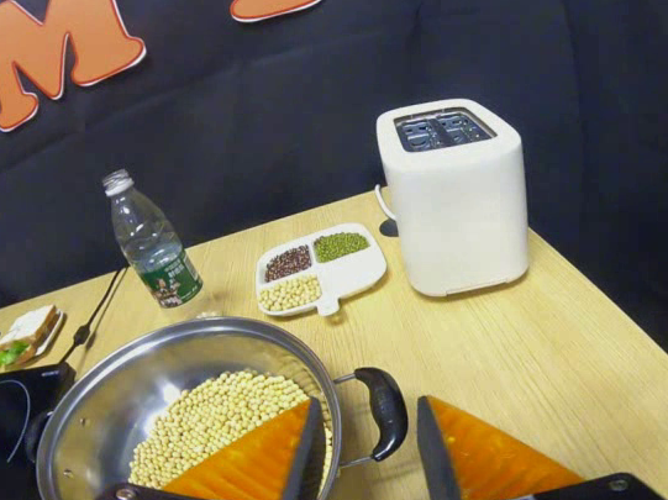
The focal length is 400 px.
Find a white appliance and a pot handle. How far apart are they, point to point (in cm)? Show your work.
White appliance: at (446, 143), depth ~ 33.1 cm
Pot handle: at (387, 403), depth ~ 19.8 cm
Offset across the image ~ 20.2 cm
Depth offset = 33.1 - 19.8 = 13.3 cm
Distance = sqrt(offset across the image**2 + depth offset**2) = sqrt(20.2**2 + 13.3**2) = 24.2 cm
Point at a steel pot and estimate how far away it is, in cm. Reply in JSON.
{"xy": [84, 436], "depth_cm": 23.4}
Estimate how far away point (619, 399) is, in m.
0.221
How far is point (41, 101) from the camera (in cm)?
50.3
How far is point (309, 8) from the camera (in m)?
0.571
